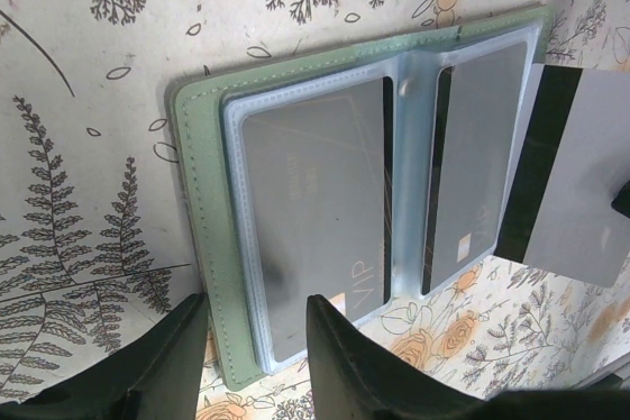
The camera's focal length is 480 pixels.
the light grey credit card at pixel x=594, y=181 ahead of fingertips along the approach axis = 56 mm
the light grey credit card at pixel x=594, y=181 left/right of gripper = right
